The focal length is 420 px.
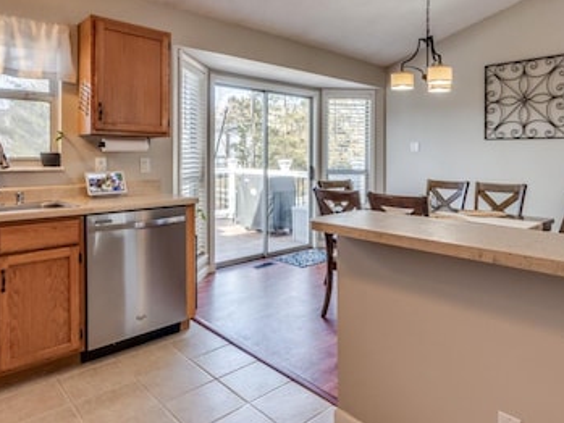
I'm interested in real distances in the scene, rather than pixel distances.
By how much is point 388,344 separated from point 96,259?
180cm

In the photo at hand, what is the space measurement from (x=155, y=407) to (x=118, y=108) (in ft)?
6.18

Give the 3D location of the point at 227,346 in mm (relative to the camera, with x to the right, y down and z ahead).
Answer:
(-331, 857, 2873)

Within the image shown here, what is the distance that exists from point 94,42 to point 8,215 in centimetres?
122

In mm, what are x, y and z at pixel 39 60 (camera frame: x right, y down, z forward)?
(-1536, -987, 2816)

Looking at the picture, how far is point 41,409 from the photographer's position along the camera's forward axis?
2.30 metres

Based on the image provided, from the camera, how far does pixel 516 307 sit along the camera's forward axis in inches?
50.8

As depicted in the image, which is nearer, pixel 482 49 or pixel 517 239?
pixel 517 239

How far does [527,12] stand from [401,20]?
4.28ft

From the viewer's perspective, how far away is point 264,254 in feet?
16.7

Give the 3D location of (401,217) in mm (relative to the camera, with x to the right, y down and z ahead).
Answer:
(527, 20, 1783)

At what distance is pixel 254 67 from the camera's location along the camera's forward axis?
418cm

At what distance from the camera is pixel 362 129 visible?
5.39m

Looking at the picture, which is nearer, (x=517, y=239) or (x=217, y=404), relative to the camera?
(x=517, y=239)

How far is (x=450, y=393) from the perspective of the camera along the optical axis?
1516 mm

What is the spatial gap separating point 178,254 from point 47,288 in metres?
0.77

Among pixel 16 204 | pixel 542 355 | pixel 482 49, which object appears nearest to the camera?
pixel 542 355

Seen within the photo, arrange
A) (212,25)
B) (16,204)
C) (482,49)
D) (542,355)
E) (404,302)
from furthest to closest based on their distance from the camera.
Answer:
(482,49), (212,25), (16,204), (404,302), (542,355)

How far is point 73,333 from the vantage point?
262 cm

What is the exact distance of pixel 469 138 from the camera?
4.53 meters

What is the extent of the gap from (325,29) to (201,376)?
3347 mm

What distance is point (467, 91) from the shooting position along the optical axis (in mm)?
4480

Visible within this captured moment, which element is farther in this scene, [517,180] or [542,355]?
[517,180]
